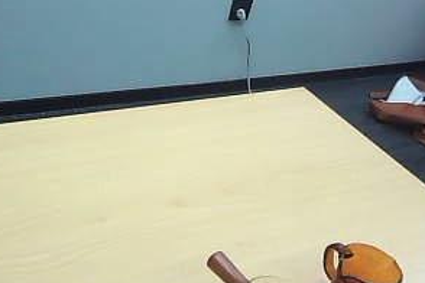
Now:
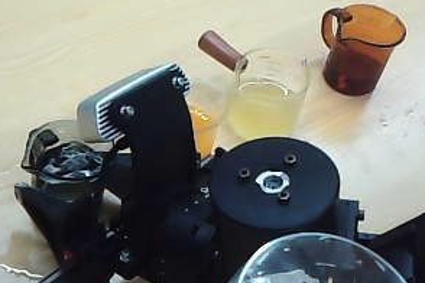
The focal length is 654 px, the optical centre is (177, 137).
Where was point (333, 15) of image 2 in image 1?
[335, 249]
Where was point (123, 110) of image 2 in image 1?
moved
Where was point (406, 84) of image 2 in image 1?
out of view
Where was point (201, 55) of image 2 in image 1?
[208, 273]
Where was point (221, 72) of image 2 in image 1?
out of view
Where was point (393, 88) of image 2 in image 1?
out of view
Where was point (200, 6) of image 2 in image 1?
[211, 222]
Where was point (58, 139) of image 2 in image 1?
out of view
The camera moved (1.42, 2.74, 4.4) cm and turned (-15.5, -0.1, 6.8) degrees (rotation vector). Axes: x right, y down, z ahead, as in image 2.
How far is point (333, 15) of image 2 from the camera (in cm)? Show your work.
Same point in image 1: (335, 249)
Lens distortion: small
Without the rotation = (335, 249) rotated by (15.5, 0.1, -6.8) degrees = (337, 52)
Shift in y = 52 - 15 = 37 px
Pixels from centre = 52 - 137 = -85 px
Depth = (focal length * move down - pixels from centre * move ahead) / shift = (654 * 2.74 - (-85) * 4.4) / 37 = (1791.96 - (-374)) / 37 = 2165.96 / 37 = 58.5 cm
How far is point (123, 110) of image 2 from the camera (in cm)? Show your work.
Same point in image 1: it moved, so can't triangulate
Depth by eye: about 34.9 cm
